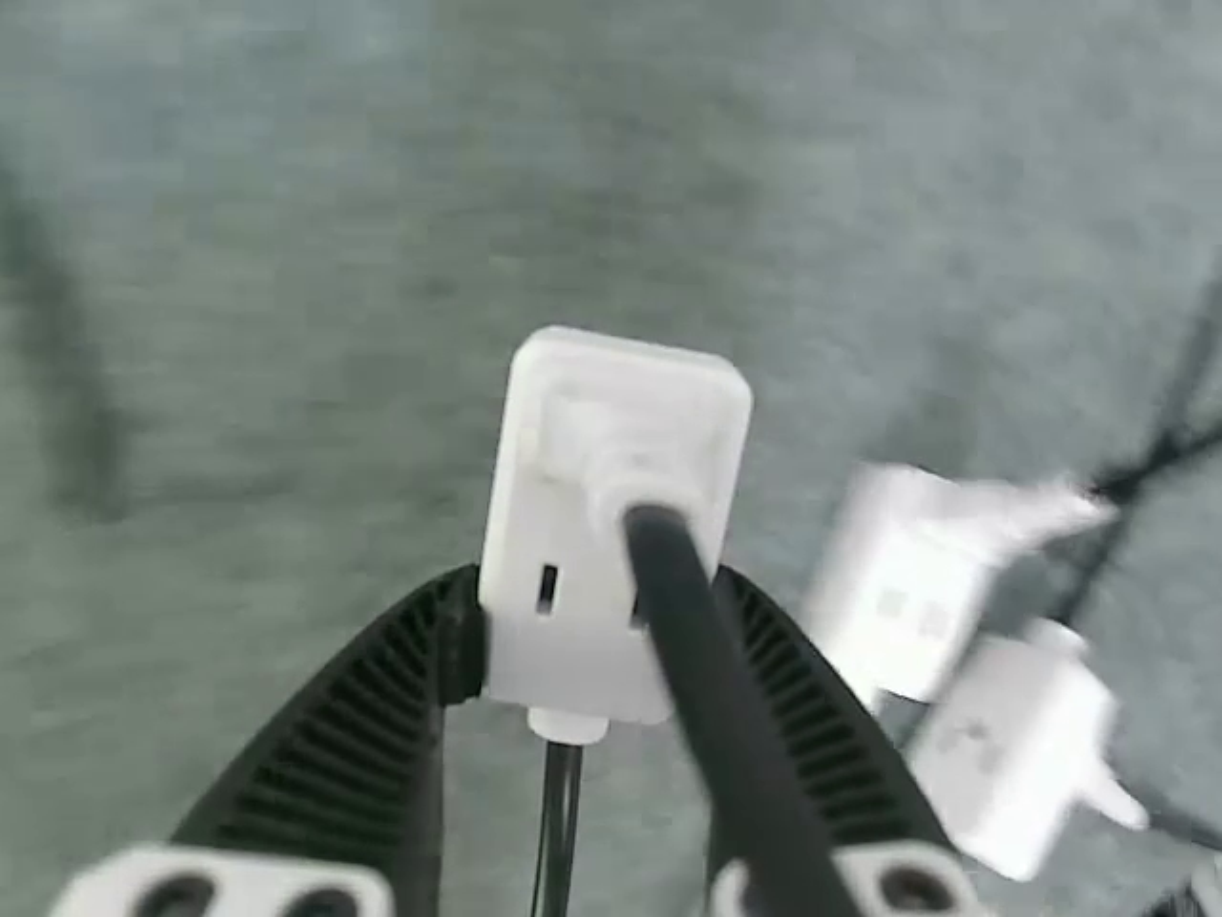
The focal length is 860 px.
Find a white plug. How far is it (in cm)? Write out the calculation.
Pixel: (562, 597)
Opposite edges: (565, 742), (639, 342)
Size in the image = √((639 - 565)² + (742 - 342)²) = 407 px
Real size ≈ 5.7 cm
Depth = focal length · real size / size in the image = 860 · 5.7 / 407 = 12.0 cm
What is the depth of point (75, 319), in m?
0.179
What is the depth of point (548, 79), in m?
0.200
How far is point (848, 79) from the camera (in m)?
0.215
